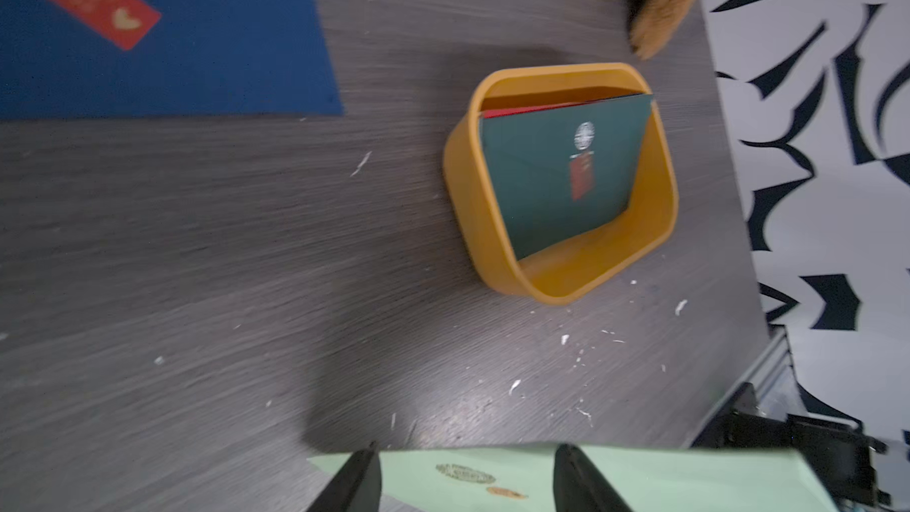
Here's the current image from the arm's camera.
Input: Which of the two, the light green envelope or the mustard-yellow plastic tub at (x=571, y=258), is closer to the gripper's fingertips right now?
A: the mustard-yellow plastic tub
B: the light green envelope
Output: B
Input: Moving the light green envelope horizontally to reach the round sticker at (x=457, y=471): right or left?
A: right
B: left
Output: B
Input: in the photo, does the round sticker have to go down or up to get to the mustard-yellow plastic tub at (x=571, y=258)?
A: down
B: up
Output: B
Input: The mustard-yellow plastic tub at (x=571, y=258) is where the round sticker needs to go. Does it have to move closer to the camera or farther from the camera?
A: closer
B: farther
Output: B
